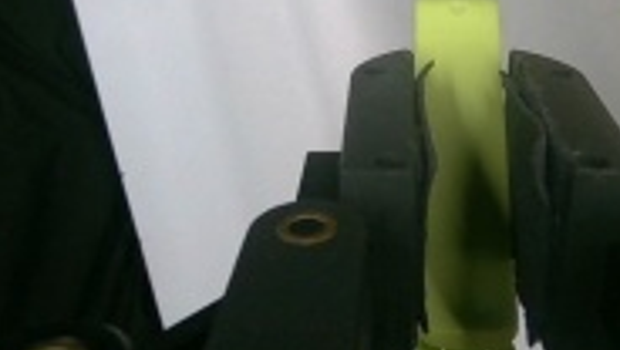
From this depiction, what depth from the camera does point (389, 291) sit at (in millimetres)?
78

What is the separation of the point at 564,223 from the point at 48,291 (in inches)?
17.16

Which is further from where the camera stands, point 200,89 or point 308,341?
point 200,89

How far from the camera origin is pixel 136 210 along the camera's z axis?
1.335ft

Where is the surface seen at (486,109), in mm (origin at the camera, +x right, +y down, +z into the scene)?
(22, -8, 90)

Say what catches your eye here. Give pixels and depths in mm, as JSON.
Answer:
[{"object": "green strip", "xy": [463, 200], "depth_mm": 90}]

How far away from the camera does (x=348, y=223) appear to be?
0.07m

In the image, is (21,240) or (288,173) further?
(21,240)

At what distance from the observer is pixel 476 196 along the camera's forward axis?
0.297 feet

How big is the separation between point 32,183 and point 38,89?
2.28 inches

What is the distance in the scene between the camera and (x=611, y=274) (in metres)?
0.07

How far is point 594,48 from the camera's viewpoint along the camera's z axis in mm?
375

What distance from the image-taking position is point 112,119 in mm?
412

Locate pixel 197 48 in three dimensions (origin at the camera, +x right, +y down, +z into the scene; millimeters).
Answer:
(-61, -70, 408)

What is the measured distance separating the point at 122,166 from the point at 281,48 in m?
0.10

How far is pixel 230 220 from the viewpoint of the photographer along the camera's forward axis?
0.40m

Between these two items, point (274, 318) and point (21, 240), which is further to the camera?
point (21, 240)

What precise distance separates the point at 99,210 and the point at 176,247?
0.303 feet
